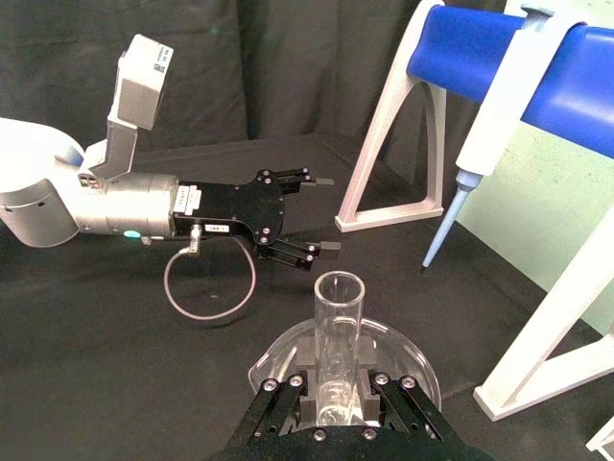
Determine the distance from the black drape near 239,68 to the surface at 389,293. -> Approximately 0.49 m.
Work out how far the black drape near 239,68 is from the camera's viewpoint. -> Approximately 0.67 m.
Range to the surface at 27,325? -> Approximately 0.36 m.
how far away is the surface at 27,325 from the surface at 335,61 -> Approximately 0.64 m.
